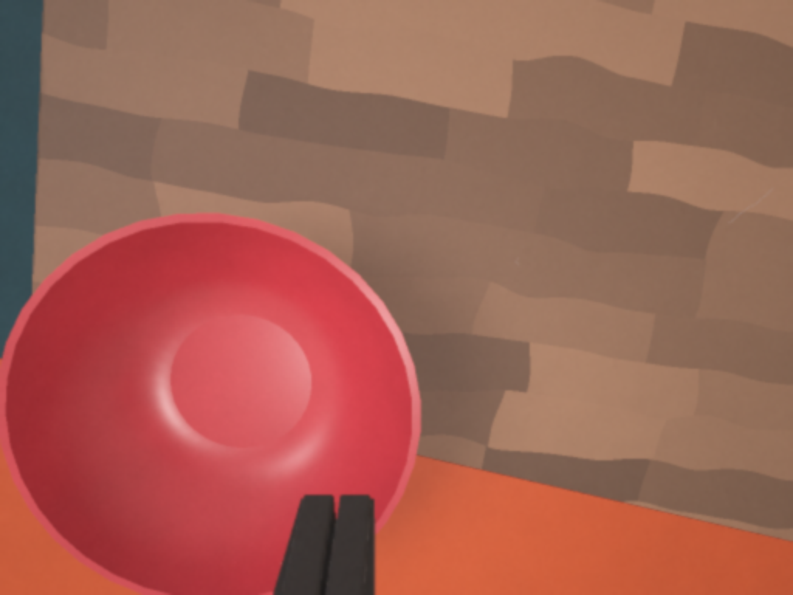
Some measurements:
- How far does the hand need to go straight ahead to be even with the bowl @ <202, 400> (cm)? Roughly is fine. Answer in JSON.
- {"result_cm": 12}
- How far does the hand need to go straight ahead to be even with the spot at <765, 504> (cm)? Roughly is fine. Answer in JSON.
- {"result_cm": 12}
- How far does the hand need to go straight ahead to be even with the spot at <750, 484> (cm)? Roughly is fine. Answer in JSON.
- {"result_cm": 13}
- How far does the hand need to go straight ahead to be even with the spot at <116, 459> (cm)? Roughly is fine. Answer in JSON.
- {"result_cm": 9}
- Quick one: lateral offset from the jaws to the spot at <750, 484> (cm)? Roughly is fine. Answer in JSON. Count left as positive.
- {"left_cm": -19}
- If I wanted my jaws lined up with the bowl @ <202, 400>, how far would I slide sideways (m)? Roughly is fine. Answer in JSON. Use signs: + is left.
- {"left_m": 0.08}
